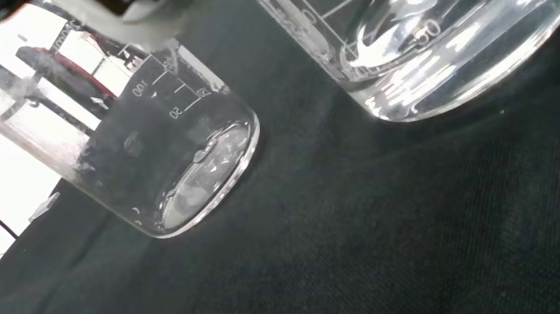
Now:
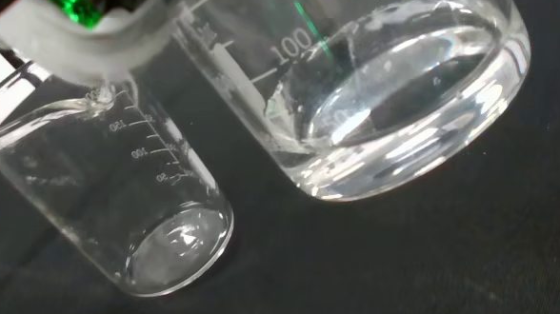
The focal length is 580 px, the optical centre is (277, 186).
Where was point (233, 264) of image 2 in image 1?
[261, 163]
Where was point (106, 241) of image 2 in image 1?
[110, 172]
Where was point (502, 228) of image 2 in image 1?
out of view
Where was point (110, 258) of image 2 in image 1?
[122, 194]
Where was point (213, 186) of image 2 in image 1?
[222, 90]
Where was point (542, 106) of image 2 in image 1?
out of view
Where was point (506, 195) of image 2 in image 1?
out of view
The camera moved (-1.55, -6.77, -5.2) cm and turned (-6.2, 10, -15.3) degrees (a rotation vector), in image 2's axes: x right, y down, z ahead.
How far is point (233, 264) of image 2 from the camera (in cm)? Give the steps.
In image 1: (261, 163)
Lens distortion: small
With the camera's turn undone = (261, 163) rotated by (6.2, -10, 15.3) degrees = (174, 82)
Shift in y = 82 - 264 = -182 px
Pixels from centre = 82 - 186 = -104 px
Depth = (focal length × move down - pixels from centre × move ahead) / shift = (580 × (-6.77) - (-104) × (-5.2)) / (-182) = (-3926.6 - 540.8) / (-182) = -4467.4 / (-182) = 24.5 cm
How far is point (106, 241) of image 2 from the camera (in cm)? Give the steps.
In image 1: (110, 172)
Lens distortion: small
With the camera's turn undone = (110, 172) rotated by (6.2, -10, 15.3) degrees = (11, 45)
Shift in y = 45 - 241 = -196 px
Pixels from centre = 45 - 186 = -141 px
Depth = (focal length × move down - pixels from centre × move ahead) / shift = (580 × (-6.77) - (-141) × (-5.2)) / (-196) = (-3926.6 - 733.2) / (-196) = -4659.8 / (-196) = 23.8 cm
